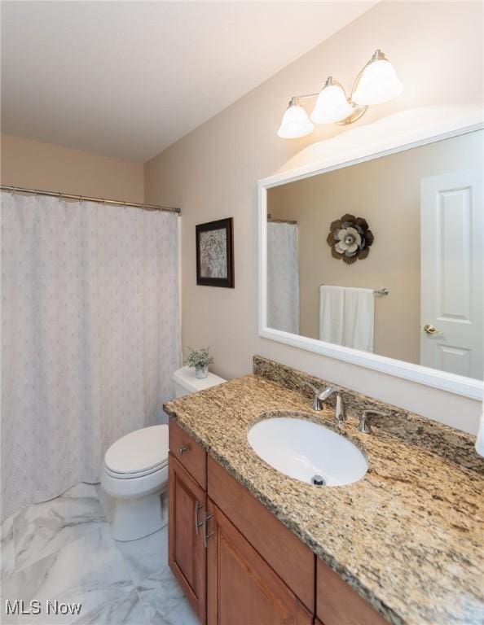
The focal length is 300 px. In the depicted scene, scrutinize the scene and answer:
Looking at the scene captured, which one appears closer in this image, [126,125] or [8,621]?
[8,621]

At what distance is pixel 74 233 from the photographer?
187 cm

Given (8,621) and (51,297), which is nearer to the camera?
(8,621)

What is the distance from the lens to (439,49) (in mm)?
907

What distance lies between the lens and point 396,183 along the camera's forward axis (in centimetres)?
104

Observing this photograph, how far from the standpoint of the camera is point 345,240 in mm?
1215

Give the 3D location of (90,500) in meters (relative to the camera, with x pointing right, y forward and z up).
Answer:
(-0.92, 1.84, -1.15)

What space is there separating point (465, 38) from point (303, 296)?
961 mm

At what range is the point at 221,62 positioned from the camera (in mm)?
1348

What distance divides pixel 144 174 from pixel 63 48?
1.44 metres

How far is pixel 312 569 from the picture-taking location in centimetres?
65

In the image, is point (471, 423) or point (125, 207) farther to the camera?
point (125, 207)

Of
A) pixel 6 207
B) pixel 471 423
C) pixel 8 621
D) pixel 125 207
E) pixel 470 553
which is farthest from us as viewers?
pixel 125 207

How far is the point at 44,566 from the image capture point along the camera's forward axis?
4.64 ft

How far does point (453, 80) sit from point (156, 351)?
208 cm

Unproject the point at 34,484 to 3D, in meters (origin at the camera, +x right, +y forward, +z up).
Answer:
(-1.24, 1.81, -1.03)

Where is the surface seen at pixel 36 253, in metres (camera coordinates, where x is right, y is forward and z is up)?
(-1.20, 1.76, 0.34)

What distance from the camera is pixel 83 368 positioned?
1.95 meters

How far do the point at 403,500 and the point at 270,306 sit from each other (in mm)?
979

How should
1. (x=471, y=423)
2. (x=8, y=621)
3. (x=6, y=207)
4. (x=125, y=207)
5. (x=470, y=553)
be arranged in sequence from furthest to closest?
(x=125, y=207) > (x=6, y=207) > (x=8, y=621) > (x=471, y=423) > (x=470, y=553)

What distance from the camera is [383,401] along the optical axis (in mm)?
1071

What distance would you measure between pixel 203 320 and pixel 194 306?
0.51 ft

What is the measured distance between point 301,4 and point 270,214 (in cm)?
74
